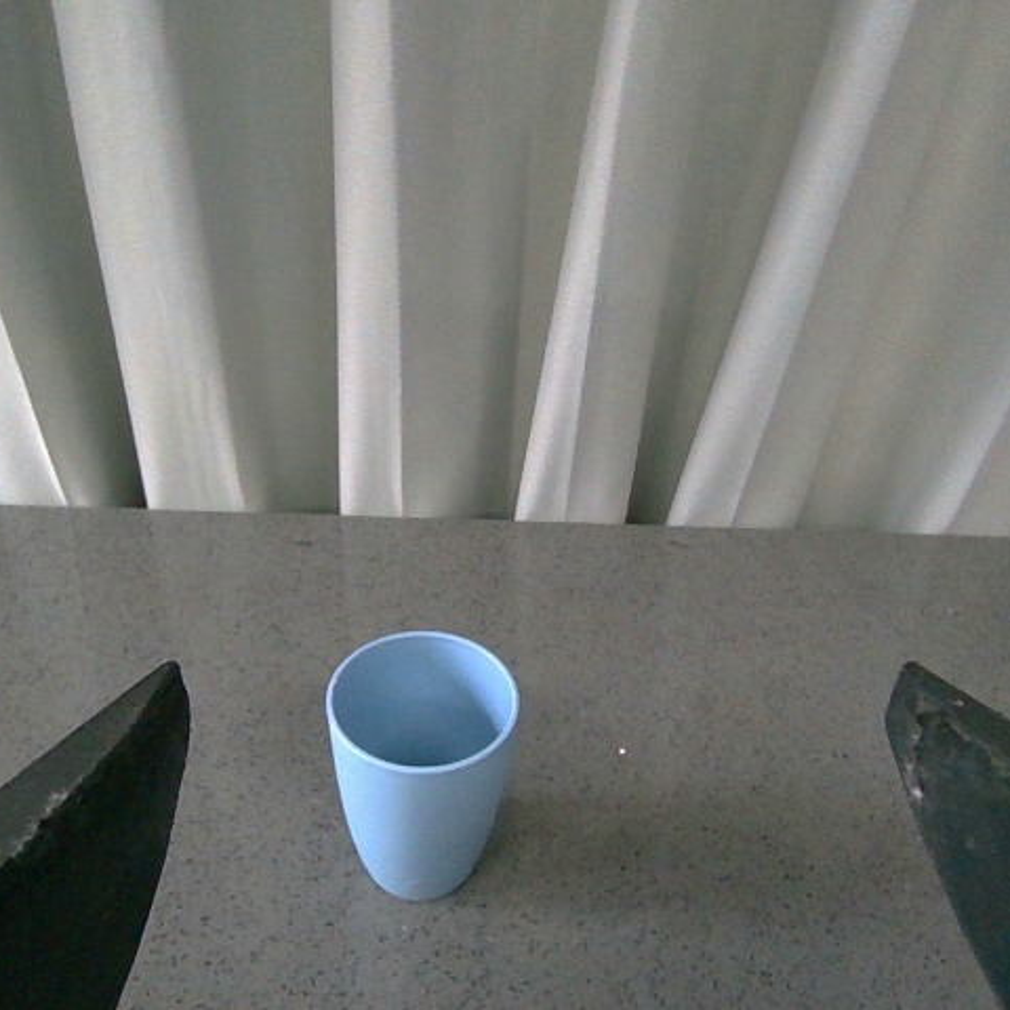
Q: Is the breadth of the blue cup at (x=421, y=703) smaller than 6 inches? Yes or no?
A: yes
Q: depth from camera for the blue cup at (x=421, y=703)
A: It's roughly 39 centimetres from the lens.
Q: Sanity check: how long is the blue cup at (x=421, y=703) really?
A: Around 12 centimetres long.
